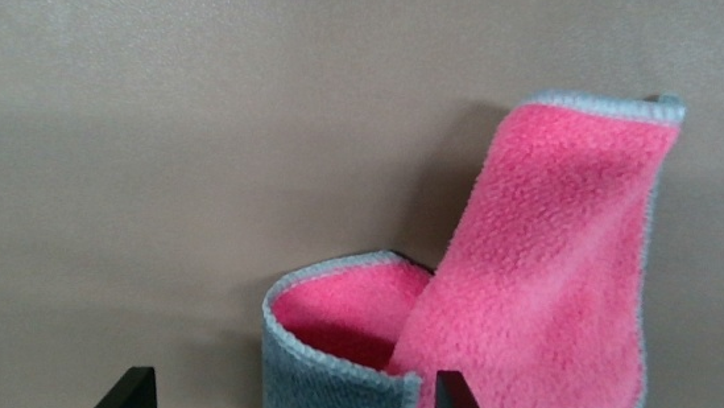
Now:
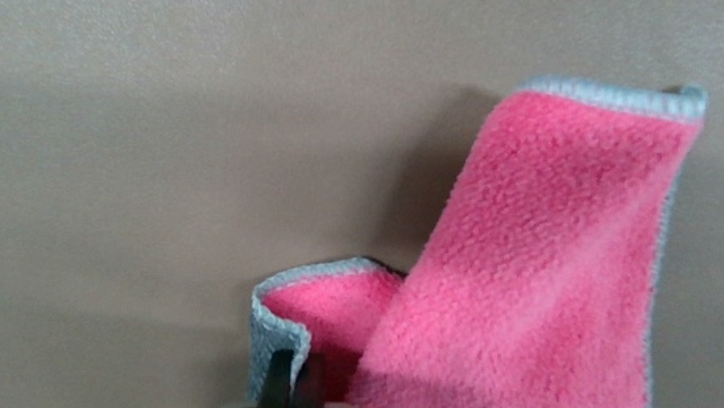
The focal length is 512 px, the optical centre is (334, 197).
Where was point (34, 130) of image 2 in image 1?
[100, 143]
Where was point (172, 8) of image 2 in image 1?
[221, 36]
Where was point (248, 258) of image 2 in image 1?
[287, 252]
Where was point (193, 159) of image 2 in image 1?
[239, 165]
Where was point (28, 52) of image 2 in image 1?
[96, 75]
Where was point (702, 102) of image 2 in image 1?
[681, 108]
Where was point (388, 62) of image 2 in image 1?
[408, 79]
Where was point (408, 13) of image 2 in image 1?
[424, 37]
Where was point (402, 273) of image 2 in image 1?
[423, 265]
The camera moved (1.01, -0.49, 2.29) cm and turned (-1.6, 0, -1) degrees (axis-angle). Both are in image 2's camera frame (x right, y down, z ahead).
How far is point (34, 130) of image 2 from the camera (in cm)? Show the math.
Same point in image 1: (100, 143)
Lens distortion: small
Without the rotation = (100, 143) rotated by (1.6, 0, 1) degrees = (100, 124)
Disparity in x = 100 - 34 = 66 px
Pixels from centre = 100 - 334 = -234 px
Depth = (focal length * move right - pixels from centre * move ahead) / disparity = (512 * 1.01 - (-234) * 2.29) / 66 = (517.12 - (-535.86)) / 66 = 1052.98 / 66 = 16.0 cm
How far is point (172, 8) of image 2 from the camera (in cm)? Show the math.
Same point in image 1: (221, 36)
Lens distortion: small
Without the rotation = (221, 36) rotated by (1.6, 0, 1) degrees = (223, 18)
Disparity in x = 223 - 172 = 51 px
Pixels from centre = 223 - 334 = -111 px
Depth = (focal length * move right - pixels from centre * move ahead) / disparity = (512 * 1.01 - (-111) * 2.29) / 51 = (517.12 - (-254.19)) / 51 = 771.31 / 51 = 15.1 cm
